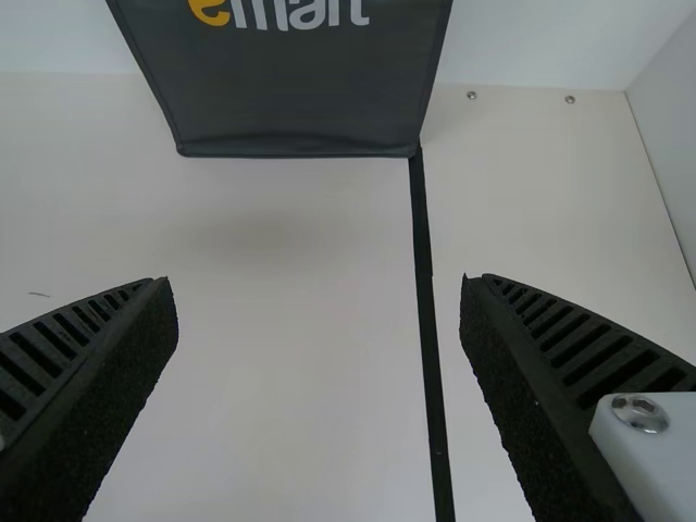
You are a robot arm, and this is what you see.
The surface at <247, 26> is at a depth of 35.7 cm.
The distance from the camera to the surface at <193, 213> is 49.0 cm.
Measured in 3D, the distance from the surface at <247, 26> to the surface at <174, 380> is 32.8 cm.
The range from the camera to the surface at <202, 422> is 39.6 cm.
Along the camera's viewing axis, the surface at <542, 141> is 55.8 cm out.
In the real scene, the surface at <193, 213> and the surface at <542, 141> are separated by 45.0 cm, point to point.
The camera is separated from the surface at <106, 275> by 45.3 cm.
